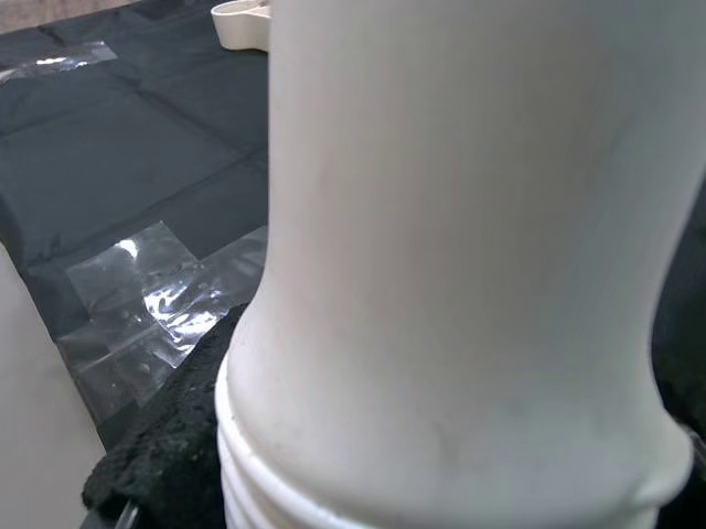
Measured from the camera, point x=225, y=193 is 0.29 meters away.
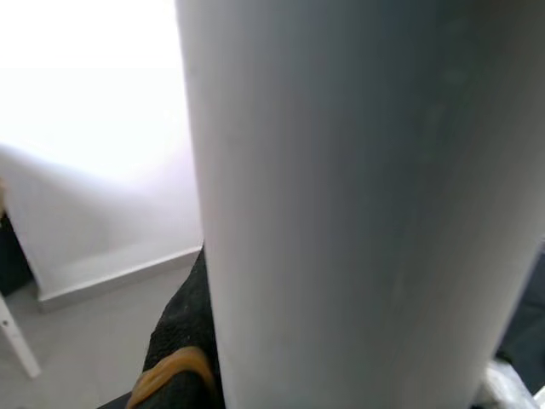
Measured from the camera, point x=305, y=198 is 0.05 meters away.
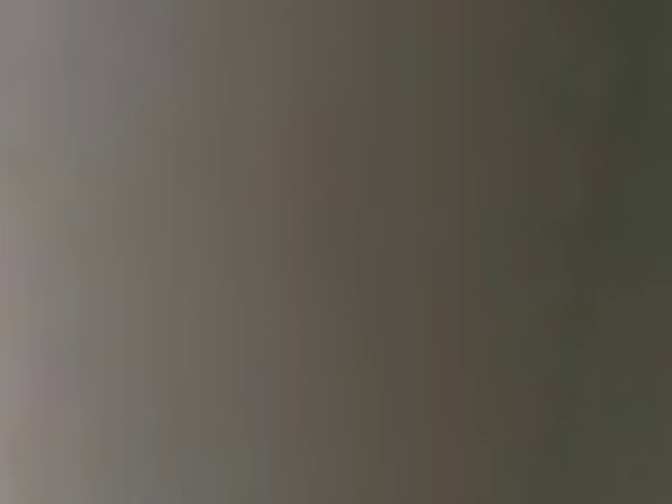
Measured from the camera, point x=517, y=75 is 0.05 meters away.
